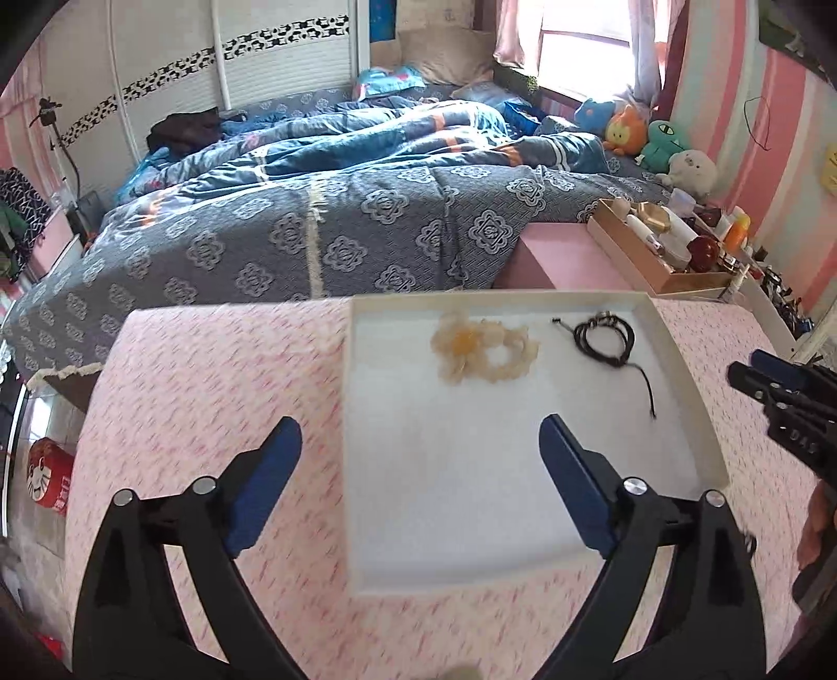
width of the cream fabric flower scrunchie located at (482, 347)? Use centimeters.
5.4 cm

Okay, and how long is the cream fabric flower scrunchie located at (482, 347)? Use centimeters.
8.9 cm

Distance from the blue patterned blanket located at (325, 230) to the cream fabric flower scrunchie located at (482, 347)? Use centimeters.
38.8 cm

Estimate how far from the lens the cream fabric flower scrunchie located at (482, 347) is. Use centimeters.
27.1 cm

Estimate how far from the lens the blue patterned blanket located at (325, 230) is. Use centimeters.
52.9 cm

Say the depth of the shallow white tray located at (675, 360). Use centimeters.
26.0 cm

